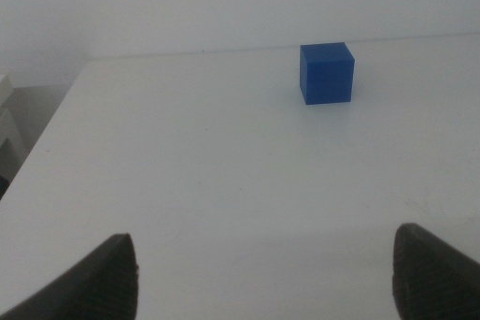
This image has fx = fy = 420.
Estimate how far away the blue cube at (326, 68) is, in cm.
45.6
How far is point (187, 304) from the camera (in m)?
0.271
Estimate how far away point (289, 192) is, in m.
0.355
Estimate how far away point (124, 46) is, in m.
0.598
